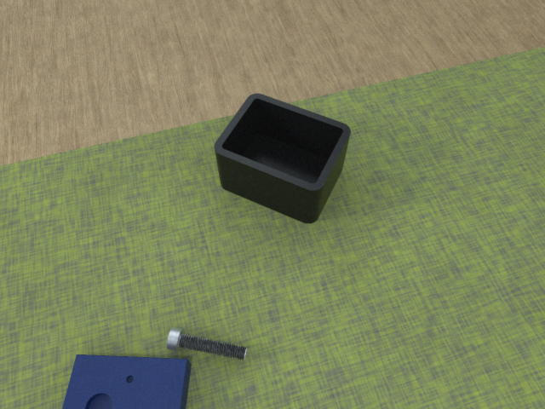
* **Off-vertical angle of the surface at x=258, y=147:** 90 deg
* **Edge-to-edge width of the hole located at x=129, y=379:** 5 millimetres
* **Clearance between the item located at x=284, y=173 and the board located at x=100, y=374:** 139 millimetres
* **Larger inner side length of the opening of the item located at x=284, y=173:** 81 millimetres
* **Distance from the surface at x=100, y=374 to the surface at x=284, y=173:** 187 millimetres
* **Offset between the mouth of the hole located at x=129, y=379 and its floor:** 3 millimetres
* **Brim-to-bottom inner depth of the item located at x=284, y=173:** 44 millimetres
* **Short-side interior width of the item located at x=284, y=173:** 60 millimetres
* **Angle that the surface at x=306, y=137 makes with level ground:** 90 deg
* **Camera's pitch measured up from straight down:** 32 deg
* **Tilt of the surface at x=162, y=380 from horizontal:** 0 deg
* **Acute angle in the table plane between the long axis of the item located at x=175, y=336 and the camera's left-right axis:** 11 deg
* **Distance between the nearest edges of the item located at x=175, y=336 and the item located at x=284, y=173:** 112 millimetres
